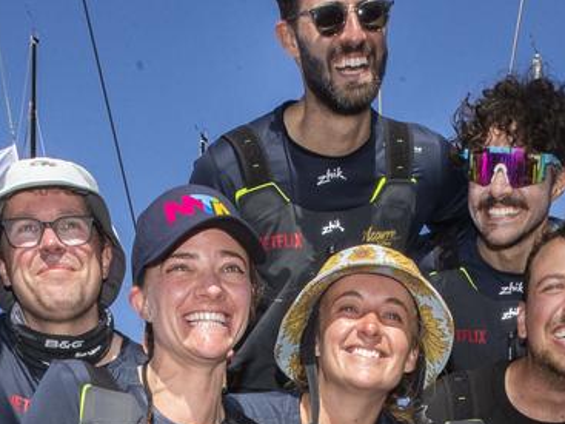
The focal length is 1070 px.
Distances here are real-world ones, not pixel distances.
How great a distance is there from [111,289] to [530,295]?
1.83 m

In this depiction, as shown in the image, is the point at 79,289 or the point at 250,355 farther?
the point at 250,355

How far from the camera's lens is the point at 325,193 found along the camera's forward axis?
515 centimetres

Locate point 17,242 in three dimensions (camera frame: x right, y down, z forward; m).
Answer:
(-1.04, 0.12, 4.27)

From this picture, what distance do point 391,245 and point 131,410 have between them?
2053mm

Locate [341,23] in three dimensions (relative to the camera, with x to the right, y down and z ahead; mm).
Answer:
(294, -941, 5354)

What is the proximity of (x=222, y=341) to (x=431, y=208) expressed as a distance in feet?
6.74

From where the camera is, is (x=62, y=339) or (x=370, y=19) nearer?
(x=62, y=339)

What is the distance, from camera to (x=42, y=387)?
344 centimetres

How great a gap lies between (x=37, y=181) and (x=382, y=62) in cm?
198

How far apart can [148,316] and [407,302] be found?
3.25 ft

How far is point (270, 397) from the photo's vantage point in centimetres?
412

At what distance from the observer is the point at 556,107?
18.5ft

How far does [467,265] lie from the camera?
5.24 m

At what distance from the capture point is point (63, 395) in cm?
340

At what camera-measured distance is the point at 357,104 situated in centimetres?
521

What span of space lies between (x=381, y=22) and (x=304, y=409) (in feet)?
7.25

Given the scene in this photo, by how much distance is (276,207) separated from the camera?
5088 millimetres

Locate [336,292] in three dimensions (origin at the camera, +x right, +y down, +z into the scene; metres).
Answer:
(0.21, 0.31, 4.12)

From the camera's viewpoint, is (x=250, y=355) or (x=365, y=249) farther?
(x=250, y=355)

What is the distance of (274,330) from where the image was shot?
4.93 metres
